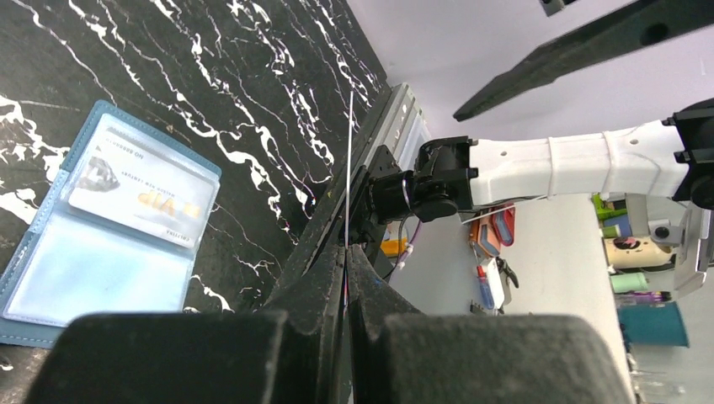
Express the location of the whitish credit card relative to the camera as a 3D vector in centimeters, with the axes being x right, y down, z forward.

(-14.8, -1.1, 24.8)

